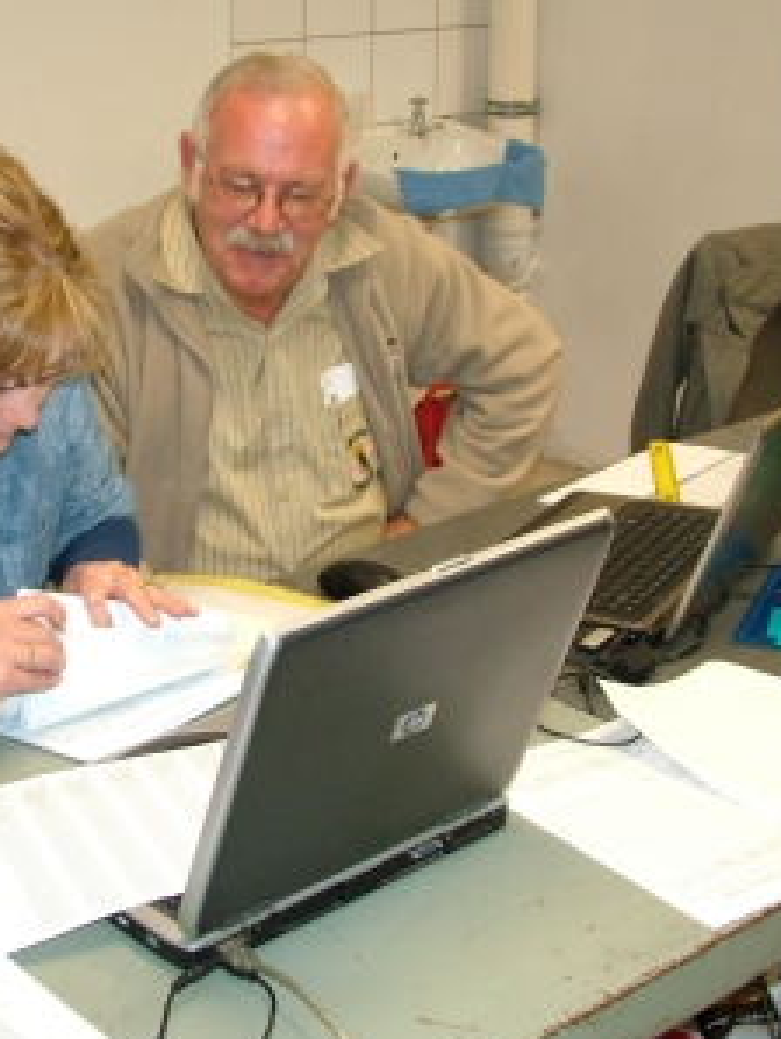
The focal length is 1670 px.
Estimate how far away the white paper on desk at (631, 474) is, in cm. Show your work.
Edge pixels: (541, 496), (727, 497)
Physical size: about 24.9 cm
Apparent size = sqrt((727 - 541)^2 + (497 - 496)^2) = 186 px
Distance = focal length * physical size / apparent size = 1670 * 24.9 / 186 = 223.6 cm
